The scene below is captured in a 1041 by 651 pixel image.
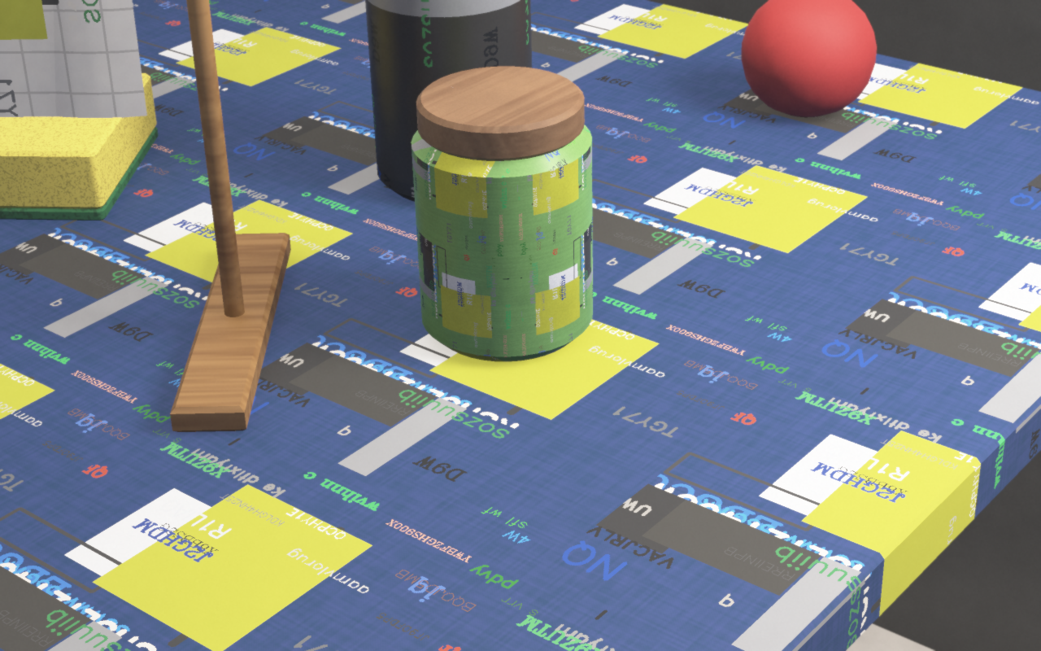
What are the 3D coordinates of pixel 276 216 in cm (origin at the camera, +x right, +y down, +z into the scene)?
(-12.2, -5.5, 90.1)

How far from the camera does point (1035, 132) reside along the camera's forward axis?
96.8cm

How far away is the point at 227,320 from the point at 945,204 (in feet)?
1.187

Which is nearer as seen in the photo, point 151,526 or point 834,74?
point 151,526

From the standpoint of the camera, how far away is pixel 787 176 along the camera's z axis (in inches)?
36.47

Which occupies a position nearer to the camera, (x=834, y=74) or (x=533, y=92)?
(x=533, y=92)

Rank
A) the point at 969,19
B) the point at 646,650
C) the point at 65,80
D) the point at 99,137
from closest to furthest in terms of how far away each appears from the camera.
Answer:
the point at 646,650
the point at 65,80
the point at 99,137
the point at 969,19

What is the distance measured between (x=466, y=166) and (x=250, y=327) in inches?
5.00

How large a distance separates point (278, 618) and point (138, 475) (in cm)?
11.2

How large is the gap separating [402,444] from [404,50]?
0.234 metres

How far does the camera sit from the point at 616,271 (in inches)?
33.07

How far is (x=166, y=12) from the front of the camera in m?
1.172

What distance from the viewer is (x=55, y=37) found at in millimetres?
712

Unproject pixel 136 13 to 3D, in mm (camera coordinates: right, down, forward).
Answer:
(-251, -204, 1172)

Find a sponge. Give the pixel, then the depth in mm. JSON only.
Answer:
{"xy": [71, 163], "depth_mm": 886}

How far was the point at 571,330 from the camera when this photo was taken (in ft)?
2.525

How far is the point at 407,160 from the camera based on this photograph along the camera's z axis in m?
0.894

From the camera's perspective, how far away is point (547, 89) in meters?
0.749
